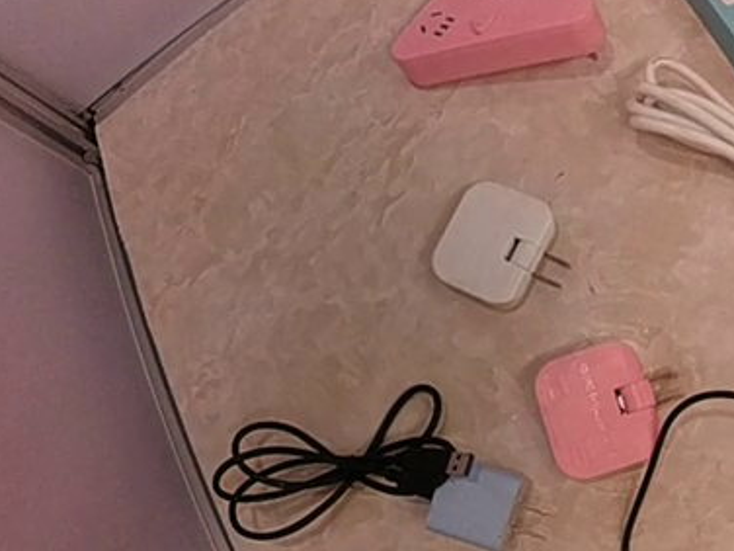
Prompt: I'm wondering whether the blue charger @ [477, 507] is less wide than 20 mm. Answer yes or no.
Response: no

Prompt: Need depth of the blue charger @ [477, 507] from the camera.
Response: around 0.336 m

